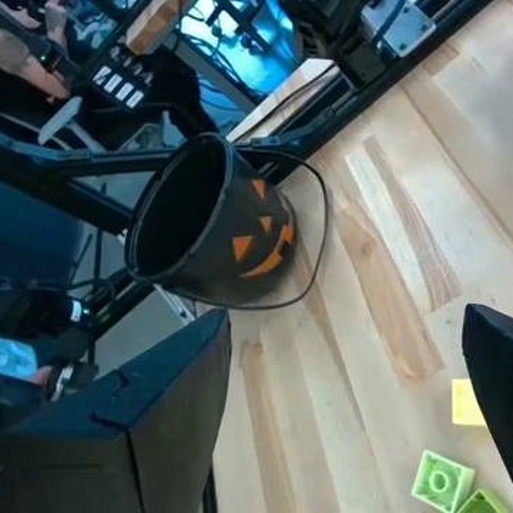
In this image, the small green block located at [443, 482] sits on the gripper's right.
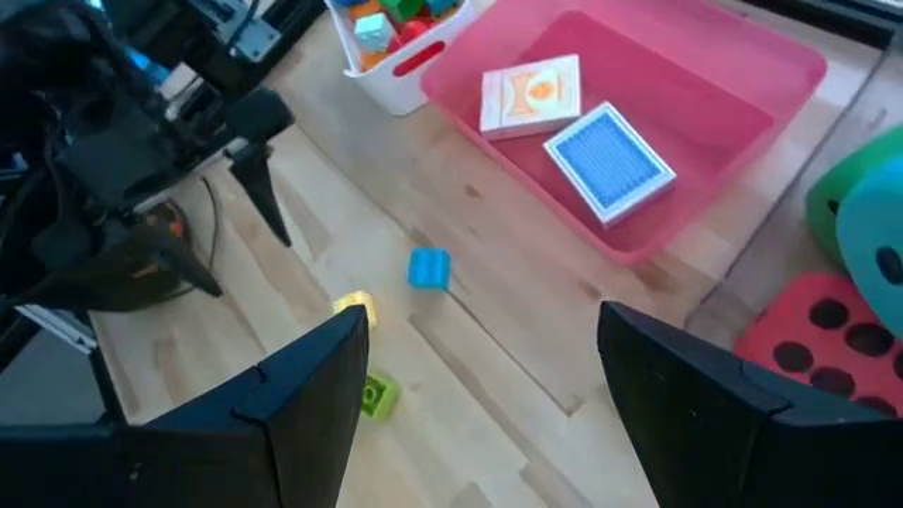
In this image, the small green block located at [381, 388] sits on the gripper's left.
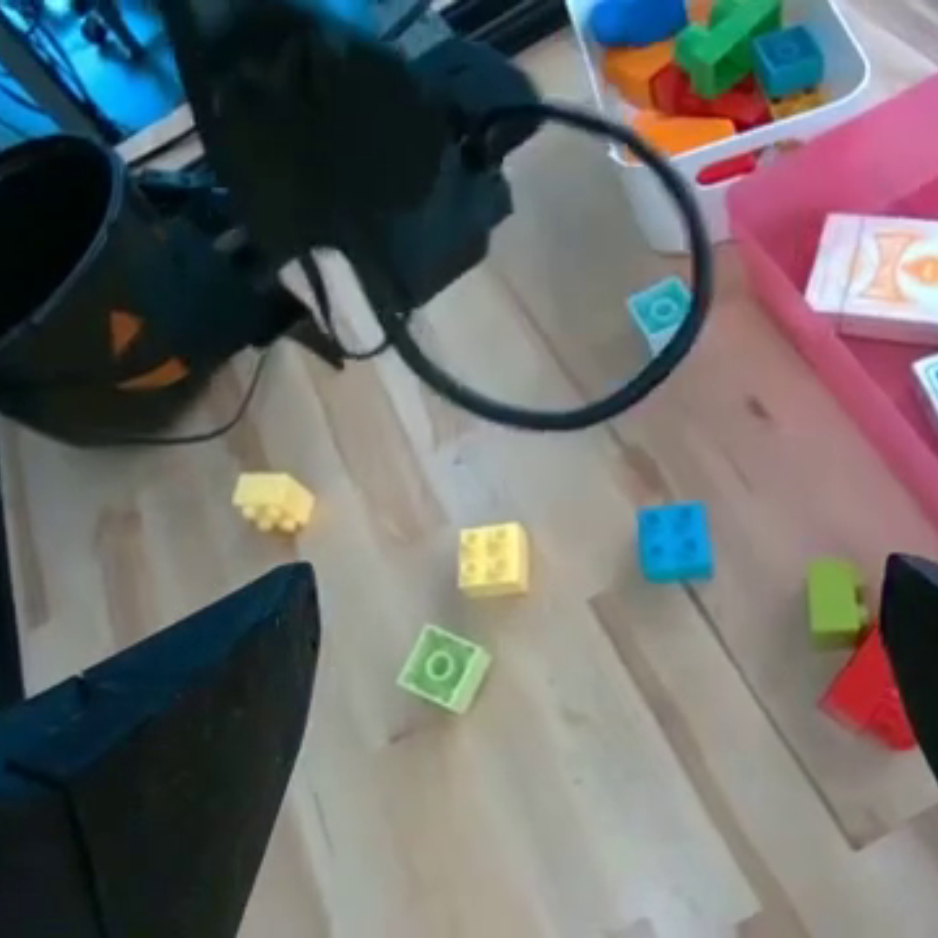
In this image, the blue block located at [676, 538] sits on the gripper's right.
